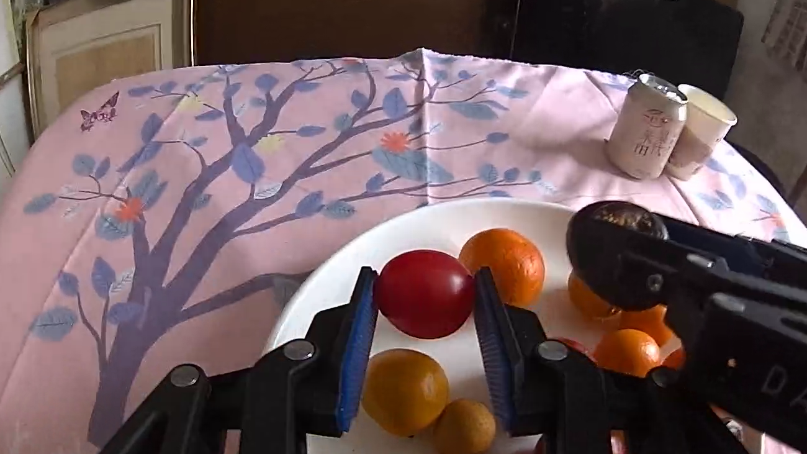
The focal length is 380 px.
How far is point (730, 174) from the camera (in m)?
0.348
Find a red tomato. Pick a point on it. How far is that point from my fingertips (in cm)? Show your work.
Where the fingertips would meet: at (423, 284), depth ≈ 13.1 cm
Red tomato: at (423, 290), depth ≈ 10.9 cm
Forward = object depth − fingertip depth = 10.9 − 13.1 = -2.2 cm
Right of the fingertips ≈ 0.0 cm
Down from the fingertips ≈ -0.4 cm
Straight-line distance = √(forward² + right² + down²) = √((-2.2)² + 0.0² + (-0.4)²) = 2.2 cm
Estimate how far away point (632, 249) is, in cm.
10.4
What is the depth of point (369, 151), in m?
0.317
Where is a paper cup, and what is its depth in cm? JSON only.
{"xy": [709, 118], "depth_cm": 28.8}
